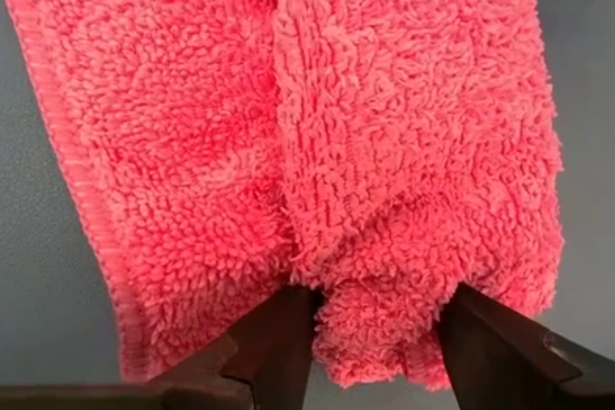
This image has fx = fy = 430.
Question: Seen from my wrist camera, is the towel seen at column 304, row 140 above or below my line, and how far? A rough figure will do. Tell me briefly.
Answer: 0.04 m up.

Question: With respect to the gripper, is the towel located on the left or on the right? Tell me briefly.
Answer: The answer is left.

